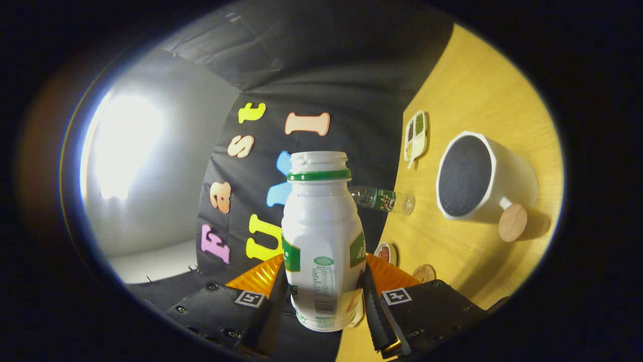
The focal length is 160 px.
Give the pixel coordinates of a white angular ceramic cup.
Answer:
[507,181]

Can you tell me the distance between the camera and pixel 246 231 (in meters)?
0.864

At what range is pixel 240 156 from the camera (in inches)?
37.09

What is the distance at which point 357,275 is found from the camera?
3.70 inches

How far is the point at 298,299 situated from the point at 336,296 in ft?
0.095

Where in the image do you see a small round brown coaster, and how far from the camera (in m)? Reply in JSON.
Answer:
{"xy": [424, 273], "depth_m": 0.221}

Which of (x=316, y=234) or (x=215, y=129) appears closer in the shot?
(x=316, y=234)

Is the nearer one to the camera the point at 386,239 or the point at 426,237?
the point at 426,237

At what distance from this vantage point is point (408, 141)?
1.586ft

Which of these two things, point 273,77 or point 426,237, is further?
point 273,77

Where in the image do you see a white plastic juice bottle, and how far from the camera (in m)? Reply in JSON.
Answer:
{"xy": [321, 236], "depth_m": 0.083}

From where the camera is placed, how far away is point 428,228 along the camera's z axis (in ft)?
0.934

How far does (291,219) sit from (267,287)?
51 mm

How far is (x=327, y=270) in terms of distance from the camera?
0.083 m

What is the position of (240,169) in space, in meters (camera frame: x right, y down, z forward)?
(-0.541, -0.126, 0.924)

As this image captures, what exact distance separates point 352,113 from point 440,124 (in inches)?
22.31

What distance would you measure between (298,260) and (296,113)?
0.965m

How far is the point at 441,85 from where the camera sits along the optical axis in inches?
11.03

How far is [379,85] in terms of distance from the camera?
2.078 ft

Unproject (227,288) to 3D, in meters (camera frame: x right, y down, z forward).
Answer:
(-0.054, 0.063, 0.060)
